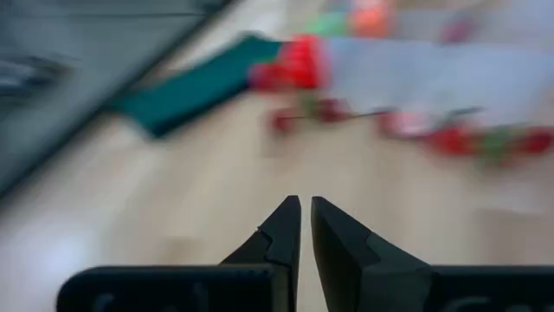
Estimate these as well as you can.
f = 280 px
Input: Say the depth of the surface at 522,42. I need it in m.
Output: 0.268 meters
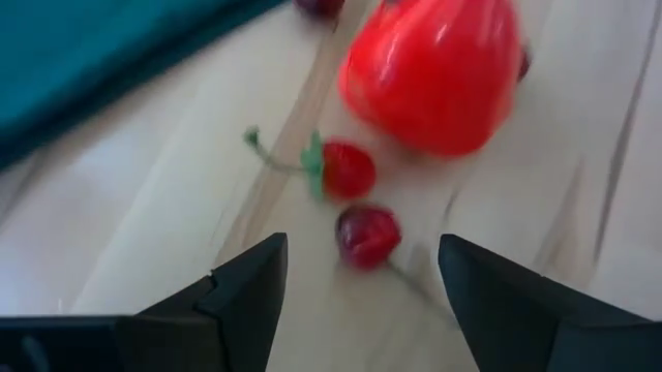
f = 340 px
Input: Say the depth of the surface at 118,34. I need it in m.
Output: 0.152 meters
